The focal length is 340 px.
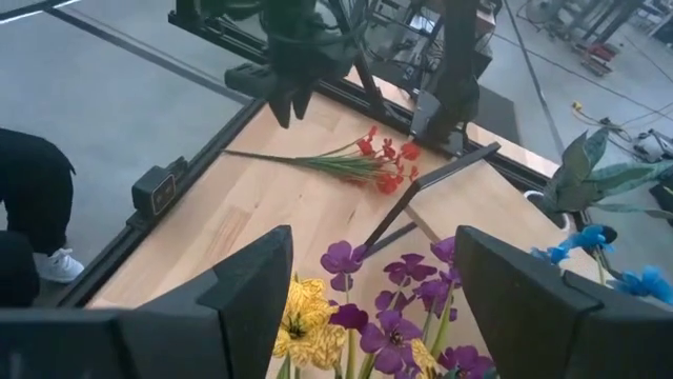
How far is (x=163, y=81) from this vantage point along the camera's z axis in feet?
5.832

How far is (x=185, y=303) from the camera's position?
63 mm

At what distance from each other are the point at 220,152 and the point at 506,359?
526 millimetres

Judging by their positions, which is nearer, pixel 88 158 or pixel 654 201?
pixel 88 158

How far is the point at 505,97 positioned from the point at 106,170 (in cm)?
296.7

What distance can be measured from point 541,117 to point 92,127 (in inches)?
126.29

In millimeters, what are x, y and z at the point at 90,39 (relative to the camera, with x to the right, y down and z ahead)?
(-1304, -795, 1801)

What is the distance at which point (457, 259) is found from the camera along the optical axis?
0.339 feet

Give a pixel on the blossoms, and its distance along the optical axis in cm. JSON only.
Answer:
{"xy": [367, 337], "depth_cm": 20.0}

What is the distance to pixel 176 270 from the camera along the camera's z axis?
40.5 centimetres

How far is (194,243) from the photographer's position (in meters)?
0.434

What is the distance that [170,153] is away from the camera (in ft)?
4.940

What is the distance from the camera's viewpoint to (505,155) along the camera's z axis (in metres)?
0.792

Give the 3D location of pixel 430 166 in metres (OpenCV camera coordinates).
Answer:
(0.194, -0.045, 0.700)

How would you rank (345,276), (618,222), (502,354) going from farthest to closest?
(618,222) → (345,276) → (502,354)

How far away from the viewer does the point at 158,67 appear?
183.7 cm

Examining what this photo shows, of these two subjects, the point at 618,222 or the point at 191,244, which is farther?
the point at 618,222

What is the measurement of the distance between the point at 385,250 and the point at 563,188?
0.306 m
